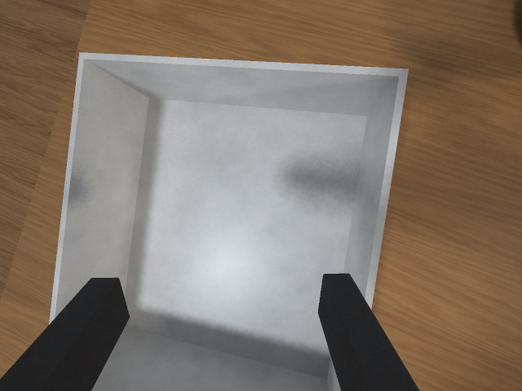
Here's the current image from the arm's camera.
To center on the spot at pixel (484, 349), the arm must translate right.
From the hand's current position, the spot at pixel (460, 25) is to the right.
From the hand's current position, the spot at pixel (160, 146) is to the left.
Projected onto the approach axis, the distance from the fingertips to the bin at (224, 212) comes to 5.8 inches.
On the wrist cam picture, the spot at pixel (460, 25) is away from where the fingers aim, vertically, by 4.6 inches up.
